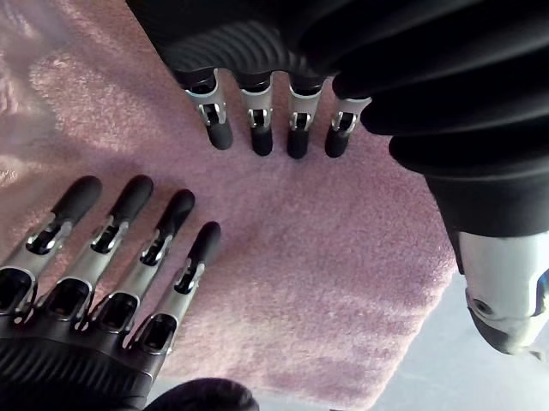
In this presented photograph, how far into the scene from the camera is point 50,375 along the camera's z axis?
0.232 ft

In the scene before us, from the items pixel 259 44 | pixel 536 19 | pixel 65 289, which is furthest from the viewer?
pixel 65 289

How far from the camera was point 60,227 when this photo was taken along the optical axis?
124 millimetres

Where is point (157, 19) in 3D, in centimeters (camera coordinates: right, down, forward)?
(-3.0, -4.7, 6.3)

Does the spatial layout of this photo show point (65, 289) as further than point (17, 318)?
Yes

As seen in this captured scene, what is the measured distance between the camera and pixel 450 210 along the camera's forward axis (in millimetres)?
75

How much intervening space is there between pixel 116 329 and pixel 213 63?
4.21 inches

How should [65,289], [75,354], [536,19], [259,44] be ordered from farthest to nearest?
[65,289] > [75,354] > [259,44] > [536,19]

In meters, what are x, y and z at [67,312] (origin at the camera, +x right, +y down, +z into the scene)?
(-0.079, 0.036, 0.095)

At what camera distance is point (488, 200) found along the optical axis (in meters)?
0.062

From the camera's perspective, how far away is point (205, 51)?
6.7cm

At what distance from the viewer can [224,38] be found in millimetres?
61

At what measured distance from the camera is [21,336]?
75mm

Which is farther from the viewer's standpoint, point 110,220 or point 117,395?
point 110,220

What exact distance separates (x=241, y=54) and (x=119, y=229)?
0.109 metres

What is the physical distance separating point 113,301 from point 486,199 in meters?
0.143

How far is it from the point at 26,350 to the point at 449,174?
12.2cm

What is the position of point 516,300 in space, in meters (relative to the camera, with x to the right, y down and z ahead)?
(0.076, 0.029, 0.084)

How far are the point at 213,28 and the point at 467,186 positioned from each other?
0.232 feet

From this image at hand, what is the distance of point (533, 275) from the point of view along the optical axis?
2.82 inches

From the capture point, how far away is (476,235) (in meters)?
0.075

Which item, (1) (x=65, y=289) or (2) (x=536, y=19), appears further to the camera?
(1) (x=65, y=289)

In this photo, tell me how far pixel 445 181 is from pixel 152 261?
0.134 metres
